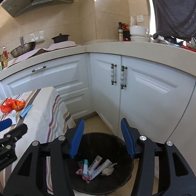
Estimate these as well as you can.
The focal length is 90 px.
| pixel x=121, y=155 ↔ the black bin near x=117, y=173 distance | 9cm |
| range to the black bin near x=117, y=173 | 28cm |
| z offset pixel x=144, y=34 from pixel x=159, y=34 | 10cm |
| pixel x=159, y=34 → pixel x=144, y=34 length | 15cm |
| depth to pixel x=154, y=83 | 29cm |
